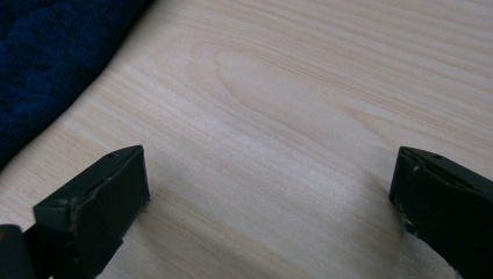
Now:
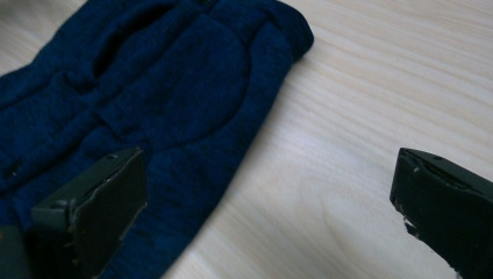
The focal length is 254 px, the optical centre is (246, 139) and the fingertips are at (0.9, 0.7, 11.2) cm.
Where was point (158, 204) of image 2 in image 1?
[19, 67]
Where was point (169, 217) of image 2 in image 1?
[33, 83]
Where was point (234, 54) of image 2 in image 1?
out of view
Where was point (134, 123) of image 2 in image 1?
out of view
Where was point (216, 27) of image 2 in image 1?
out of view
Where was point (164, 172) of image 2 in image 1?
[24, 32]
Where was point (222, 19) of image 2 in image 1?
out of view
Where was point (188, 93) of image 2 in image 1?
out of view
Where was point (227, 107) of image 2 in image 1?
out of view
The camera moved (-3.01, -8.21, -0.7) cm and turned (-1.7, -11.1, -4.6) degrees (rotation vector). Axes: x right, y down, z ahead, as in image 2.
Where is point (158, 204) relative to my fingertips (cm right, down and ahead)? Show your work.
Match in image 1: (19, 67)
Lens distortion: small
Corrected for the turn = (19, 67) rotated by (1.7, 11.1, 4.6) degrees = (99, 55)
Parallax in y = 55 − 204 = -149 px
Pixels from centre = 55 − 139 = -84 px
Depth = (focal length × move down − pixels from centre × move ahead) / parallax = (254 × (-8.21) − (-84) × (-0.7)) / (-149) = (-2085.34 − 58.8) / (-149) = -2144.14 / (-149) = 14.4 cm
Right of the camera = (x − centre x) × depth / focal length = (158 − 246) × 14.4 / 254 = -5.0 cm
Down from the camera = (y − centre y) × depth / focal length = (204 − 139) × 14.4 / 254 = 3.7 cm
From the fingertips = (right, down, depth) − fingertips = (-5.0, 3.7, 14.4) − (0.9, 0.7, 11.2) = (-5.9, 3.0, 3.2) cm
Would the fingertips close on that exact spot? no
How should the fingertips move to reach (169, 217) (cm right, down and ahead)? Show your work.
Match in image 1: (33, 83)
Lens distortion: small
Corrected for the turn = (33, 83) rotated by (1.7, 11.1, 4.6) degrees = (109, 69)
Parallax in y = 69 − 217 = -148 px
Pixels from centre = 69 − 139 = -70 px
Depth = (focal length × move down − pixels from centre × move ahead) / parallax = (254 × (-8.21) − (-70) × (-0.7)) / (-148) = (-2085.34 − 49) / (-148) = -2134.34 / (-148) = 14.4 cm
Right of the camera = (x − centre x) × depth / focal length = (169 − 246) × 14.4 / 254 = -4.4 cm
Down from the camera = (y − centre y) × depth / focal length = (217 − 139) × 14.4 / 254 = 4.4 cm
From the fingertips = (right, down, depth) − fingertips = (-4.4, 4.4, 14.4) − (0.9, 0.7, 11.2) = (-5.3, 3.7, 3.2) cm
Would the fingertips close on that exact spot? no
